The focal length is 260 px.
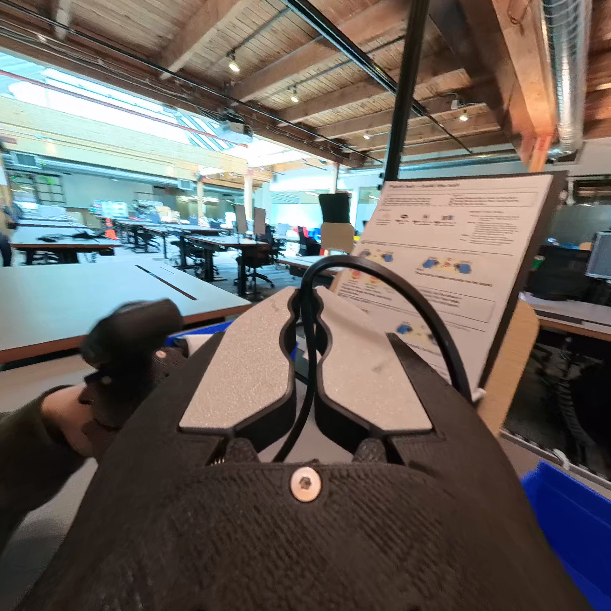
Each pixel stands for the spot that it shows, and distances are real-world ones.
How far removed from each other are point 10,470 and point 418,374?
33.8 cm

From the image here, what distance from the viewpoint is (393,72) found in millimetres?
4048

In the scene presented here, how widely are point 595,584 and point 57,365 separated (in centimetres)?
98.7

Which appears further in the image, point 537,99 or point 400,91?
point 537,99

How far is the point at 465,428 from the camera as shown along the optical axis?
64 mm

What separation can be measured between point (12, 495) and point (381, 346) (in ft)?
1.112

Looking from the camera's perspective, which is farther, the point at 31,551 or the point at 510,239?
the point at 510,239

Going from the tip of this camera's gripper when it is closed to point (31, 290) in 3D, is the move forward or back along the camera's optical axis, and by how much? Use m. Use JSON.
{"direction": "forward", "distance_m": 0.860}

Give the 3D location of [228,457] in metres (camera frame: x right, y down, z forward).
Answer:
(-0.017, 0.034, 0.058)

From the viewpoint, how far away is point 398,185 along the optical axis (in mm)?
561

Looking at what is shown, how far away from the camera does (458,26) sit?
2209mm

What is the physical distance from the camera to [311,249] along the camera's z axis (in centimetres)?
475.3

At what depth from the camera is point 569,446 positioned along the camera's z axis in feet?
4.679

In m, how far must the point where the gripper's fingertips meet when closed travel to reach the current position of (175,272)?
1.568

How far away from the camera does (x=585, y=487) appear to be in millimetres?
294

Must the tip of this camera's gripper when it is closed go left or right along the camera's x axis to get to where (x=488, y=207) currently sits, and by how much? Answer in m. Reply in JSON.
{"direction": "right", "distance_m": 0.312}

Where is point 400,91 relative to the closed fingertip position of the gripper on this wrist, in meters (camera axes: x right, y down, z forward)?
(0.273, -0.605, 0.590)

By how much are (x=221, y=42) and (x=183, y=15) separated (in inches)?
21.66

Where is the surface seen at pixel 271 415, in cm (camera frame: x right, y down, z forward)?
(-0.9, 2.9, 6.8)

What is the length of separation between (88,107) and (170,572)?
6.817 metres

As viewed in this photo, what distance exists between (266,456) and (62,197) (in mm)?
6892

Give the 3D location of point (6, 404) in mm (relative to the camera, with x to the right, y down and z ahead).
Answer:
(-559, 186, 479)

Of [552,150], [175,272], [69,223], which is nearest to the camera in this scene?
[175,272]

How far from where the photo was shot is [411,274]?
0.461 metres

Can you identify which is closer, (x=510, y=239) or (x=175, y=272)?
(x=510, y=239)

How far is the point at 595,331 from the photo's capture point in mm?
1115

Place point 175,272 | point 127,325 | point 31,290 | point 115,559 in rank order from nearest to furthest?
point 115,559
point 127,325
point 31,290
point 175,272
